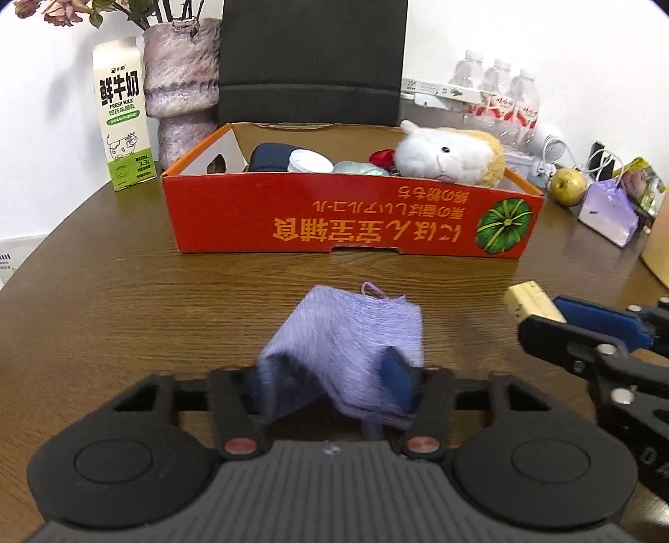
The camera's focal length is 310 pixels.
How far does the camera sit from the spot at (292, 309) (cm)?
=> 20.6 cm.
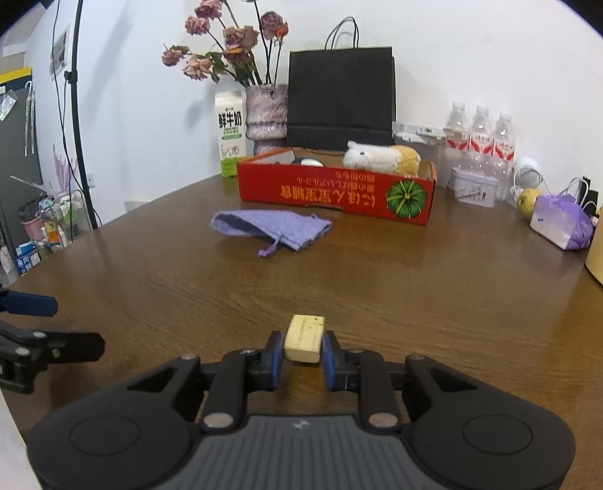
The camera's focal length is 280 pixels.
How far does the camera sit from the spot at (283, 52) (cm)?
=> 61.2 cm.
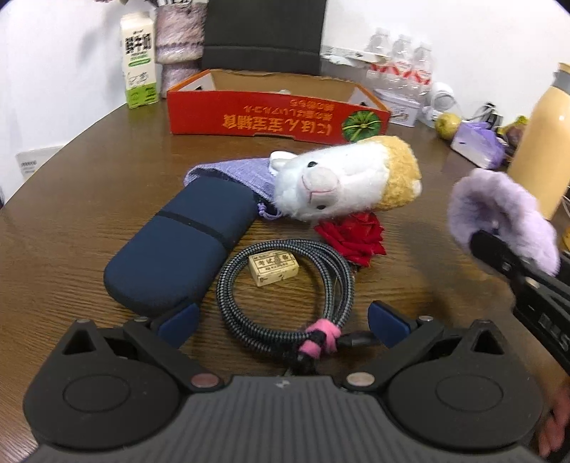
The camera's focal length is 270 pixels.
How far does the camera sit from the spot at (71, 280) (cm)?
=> 16.4 cm.
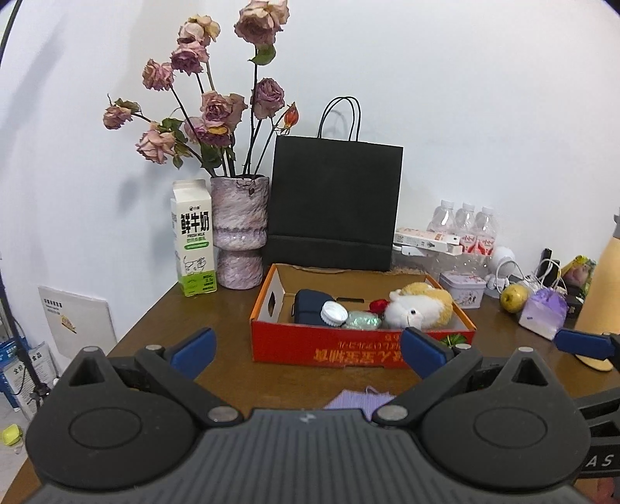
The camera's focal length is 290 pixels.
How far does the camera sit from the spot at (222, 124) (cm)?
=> 43.0 cm.
